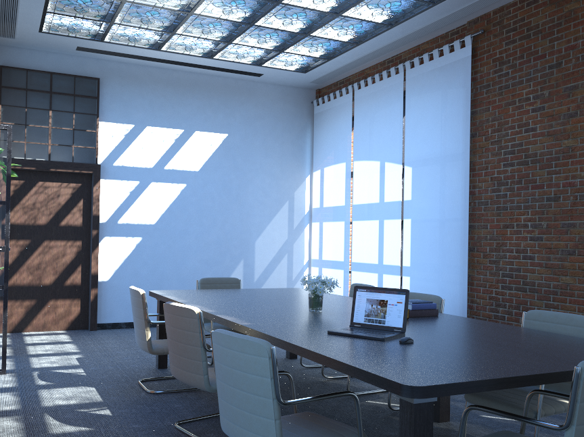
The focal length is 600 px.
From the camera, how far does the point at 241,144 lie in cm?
984

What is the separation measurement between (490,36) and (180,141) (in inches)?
188

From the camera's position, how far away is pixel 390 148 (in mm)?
8313

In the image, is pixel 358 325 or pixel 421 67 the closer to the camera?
pixel 358 325

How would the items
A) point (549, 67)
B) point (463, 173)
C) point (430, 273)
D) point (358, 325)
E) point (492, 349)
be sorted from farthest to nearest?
point (430, 273), point (463, 173), point (549, 67), point (358, 325), point (492, 349)

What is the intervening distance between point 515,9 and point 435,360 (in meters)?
4.95

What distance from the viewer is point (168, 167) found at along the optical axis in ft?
30.4

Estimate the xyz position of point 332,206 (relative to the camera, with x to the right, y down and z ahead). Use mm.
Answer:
(652, -195, 9671)

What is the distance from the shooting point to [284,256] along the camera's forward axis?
1013cm

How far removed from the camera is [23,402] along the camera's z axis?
4830mm

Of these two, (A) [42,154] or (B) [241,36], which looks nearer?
(B) [241,36]

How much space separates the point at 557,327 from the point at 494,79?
11.6ft

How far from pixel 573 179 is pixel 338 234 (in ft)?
13.8

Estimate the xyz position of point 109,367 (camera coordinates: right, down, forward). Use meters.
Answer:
(-1.93, 1.57, 6.25)

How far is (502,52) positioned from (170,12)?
3.79 metres

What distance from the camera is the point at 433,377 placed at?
8.27 feet

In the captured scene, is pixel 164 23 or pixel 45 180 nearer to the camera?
pixel 164 23

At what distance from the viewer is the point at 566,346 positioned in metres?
3.41

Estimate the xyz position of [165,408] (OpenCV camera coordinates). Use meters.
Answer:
(-1.02, 1.53, 4.78)

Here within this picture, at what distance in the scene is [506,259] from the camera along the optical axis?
6484 mm

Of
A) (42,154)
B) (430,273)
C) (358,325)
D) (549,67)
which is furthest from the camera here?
(42,154)

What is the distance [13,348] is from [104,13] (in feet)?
13.6

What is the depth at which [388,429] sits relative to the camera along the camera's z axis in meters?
4.39
